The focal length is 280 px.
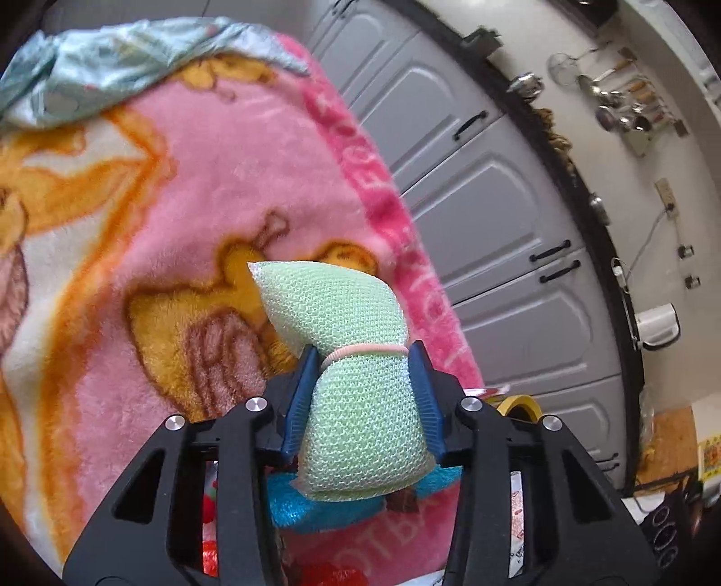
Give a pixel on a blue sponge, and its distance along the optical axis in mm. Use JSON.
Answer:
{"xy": [315, 506], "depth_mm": 109}

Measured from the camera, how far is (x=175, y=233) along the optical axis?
6.30 inches

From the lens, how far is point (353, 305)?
0.132 meters

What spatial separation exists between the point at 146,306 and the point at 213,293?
4.9 cm

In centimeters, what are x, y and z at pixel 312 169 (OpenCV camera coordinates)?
(-4.8, -11.8, 25.8)

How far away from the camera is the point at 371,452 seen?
3.45 inches

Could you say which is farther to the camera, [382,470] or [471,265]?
[471,265]

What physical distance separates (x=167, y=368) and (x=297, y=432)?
11.1cm

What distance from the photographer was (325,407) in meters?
0.095

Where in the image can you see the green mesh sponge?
[355, 405]

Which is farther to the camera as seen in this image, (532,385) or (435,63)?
(532,385)

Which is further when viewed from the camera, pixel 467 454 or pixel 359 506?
pixel 359 506

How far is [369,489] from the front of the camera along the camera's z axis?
0.085m

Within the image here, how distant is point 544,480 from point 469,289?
0.829 meters

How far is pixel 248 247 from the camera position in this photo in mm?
192

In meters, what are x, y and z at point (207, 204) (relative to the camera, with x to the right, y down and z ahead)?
(-0.116, -0.063, 0.182)

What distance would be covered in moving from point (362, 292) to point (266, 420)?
3.22 inches

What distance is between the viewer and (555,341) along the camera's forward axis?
0.655 meters

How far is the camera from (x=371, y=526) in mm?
163
